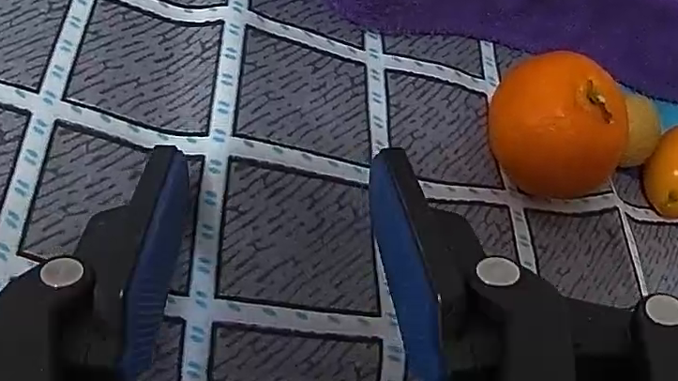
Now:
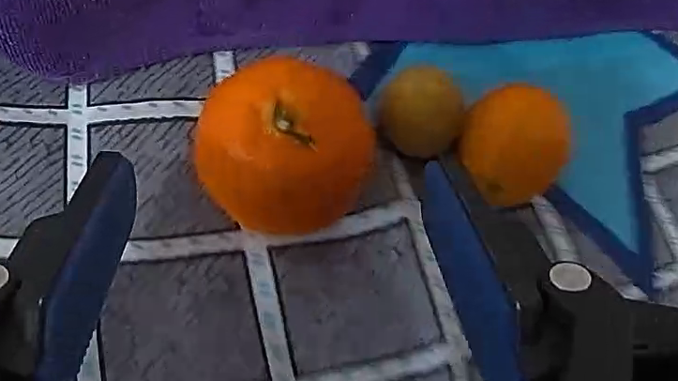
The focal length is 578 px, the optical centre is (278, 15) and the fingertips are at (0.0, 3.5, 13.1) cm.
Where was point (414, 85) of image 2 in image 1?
[634, 109]
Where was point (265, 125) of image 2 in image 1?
[580, 100]
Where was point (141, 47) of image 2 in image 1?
[439, 16]
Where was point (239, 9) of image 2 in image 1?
[515, 12]
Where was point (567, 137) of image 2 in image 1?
out of view
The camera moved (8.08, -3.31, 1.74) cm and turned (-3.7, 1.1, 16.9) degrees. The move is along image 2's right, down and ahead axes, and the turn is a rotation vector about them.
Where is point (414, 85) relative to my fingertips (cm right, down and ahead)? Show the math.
Match in image 1: (634, 109)
Lens distortion: too large to triangulate
Estimated depth ≈ 14.7 cm
Right of the camera = (x - centre x) × depth / focal length = (414 - 278) × 14.7 / 578 = 3.5 cm
Down from the camera = (y - centre y) × depth / focal length = (85 - 15) × 14.7 / 578 = 1.8 cm
Offset = (right, down, depth) - fingertips = (3.5, 1.8, 14.7) - (0.0, 3.5, 13.1) = (3.5, -1.7, 1.6) cm
Between the fingers? no
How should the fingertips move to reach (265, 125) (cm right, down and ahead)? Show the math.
Match in image 1: (580, 100)
Lens distortion: too large to triangulate
Estimated depth ≈ 11.9 cm
Right of the camera = (x - centre x) × depth / focal length = (265 - 278) × 11.9 / 578 = -0.3 cm
Down from the camera = (y - centre y) × depth / focal length = (125 - 15) × 11.9 / 578 = 2.3 cm
Offset = (right, down, depth) - fingertips = (-0.3, 2.3, 11.9) - (0.0, 3.5, 13.1) = (-0.3, -1.2, -1.2) cm
Between the fingers? maybe
